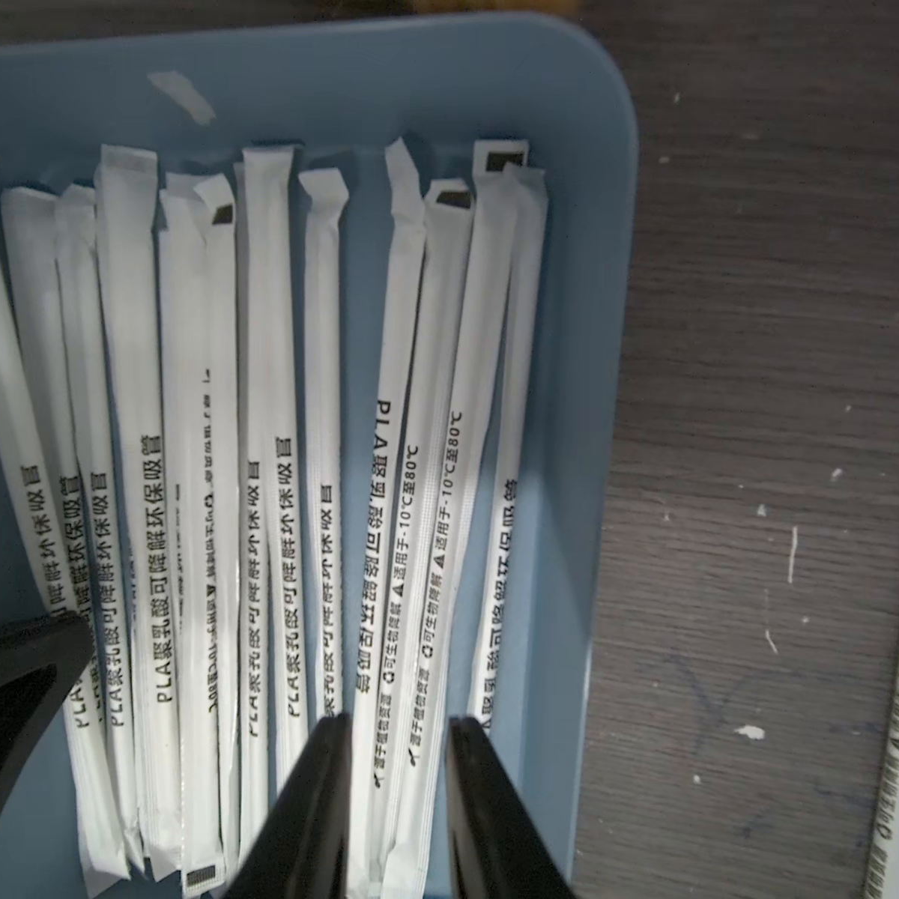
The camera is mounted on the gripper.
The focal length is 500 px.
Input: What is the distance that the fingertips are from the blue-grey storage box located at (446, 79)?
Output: 5.2 inches away.
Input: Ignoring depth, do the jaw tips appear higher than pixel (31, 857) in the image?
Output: Yes.
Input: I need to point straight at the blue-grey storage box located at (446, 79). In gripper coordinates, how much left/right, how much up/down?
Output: You'd move 0.2 inches to the right and 4.2 inches up.
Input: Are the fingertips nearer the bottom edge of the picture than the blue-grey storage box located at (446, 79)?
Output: Yes.
